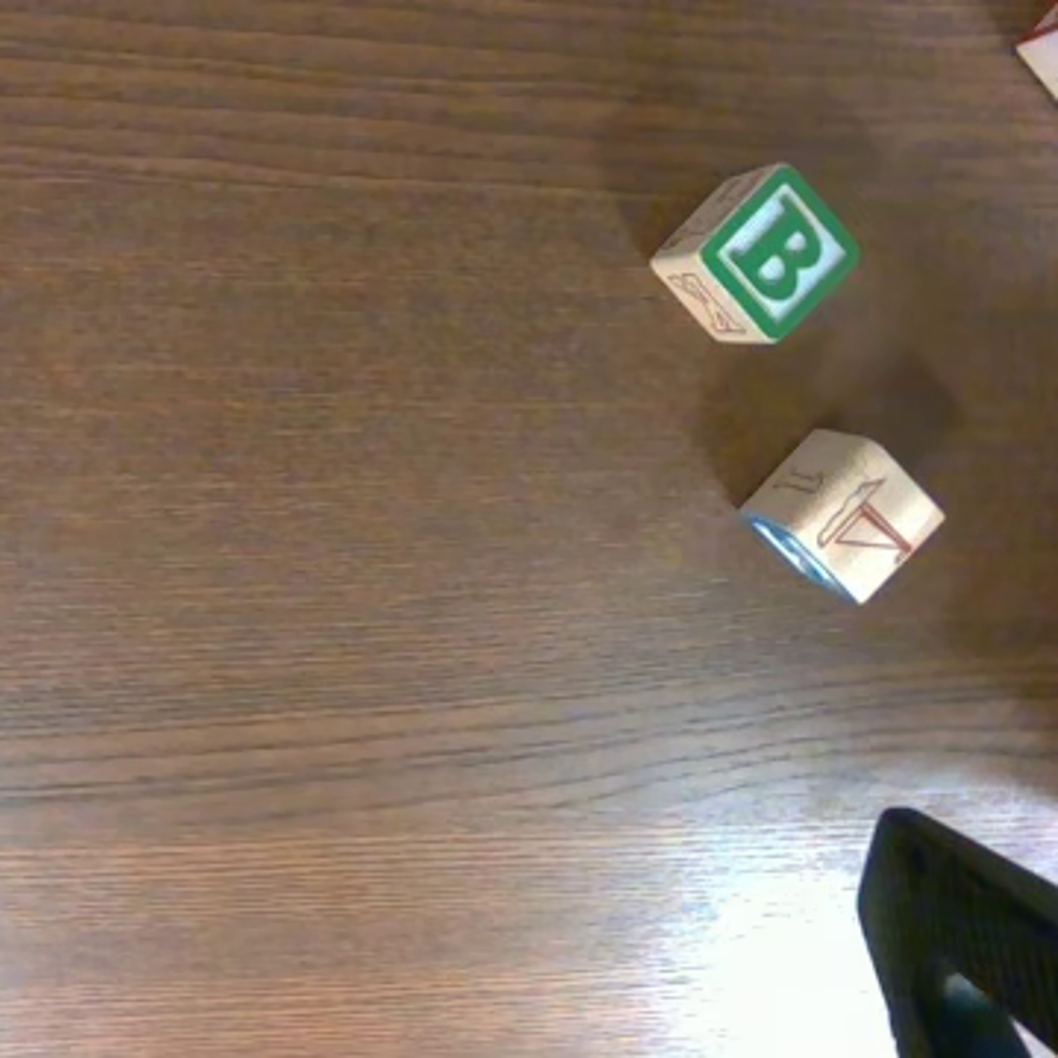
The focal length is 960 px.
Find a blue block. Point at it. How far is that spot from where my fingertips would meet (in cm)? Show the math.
Where the fingertips would meet: at (392, 869), depth: about 9.5 cm
Blue block: at (844, 506), depth: about 23.5 cm
Ahead = object depth - fingertip depth = 23.5 - 9.5 = 14.0 cm
Right of the fingertips: about 11.0 cm
Down from the fingertips: about -4.0 cm
Straight-line distance = sqrt(ahead^2 + right^2 + down^2) = sqrt(14.0^2 + 11.0^2 + (-4.0)^2) = 18.2 cm
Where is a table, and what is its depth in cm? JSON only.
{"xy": [48, 442], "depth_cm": 24.3}
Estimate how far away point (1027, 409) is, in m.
0.27
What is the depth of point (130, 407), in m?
0.24
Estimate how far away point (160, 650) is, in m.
0.26
